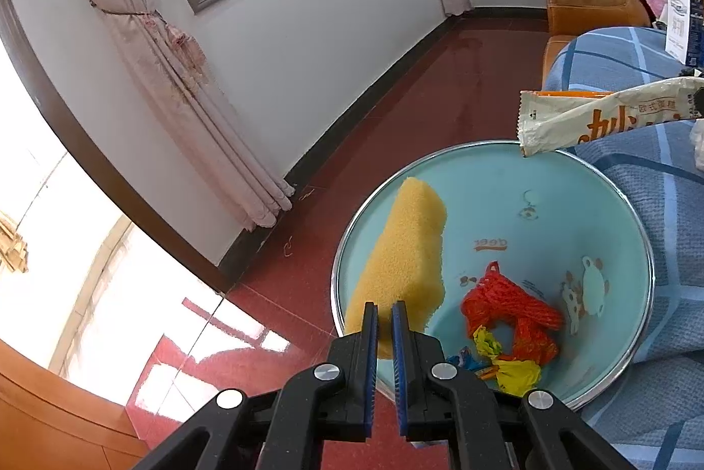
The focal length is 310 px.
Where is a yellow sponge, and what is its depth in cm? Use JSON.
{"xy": [403, 266], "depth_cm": 13.4}
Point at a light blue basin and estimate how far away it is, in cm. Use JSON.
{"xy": [560, 185], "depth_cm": 23.8}
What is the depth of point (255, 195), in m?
0.97
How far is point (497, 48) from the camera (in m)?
1.77
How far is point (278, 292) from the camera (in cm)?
104.3
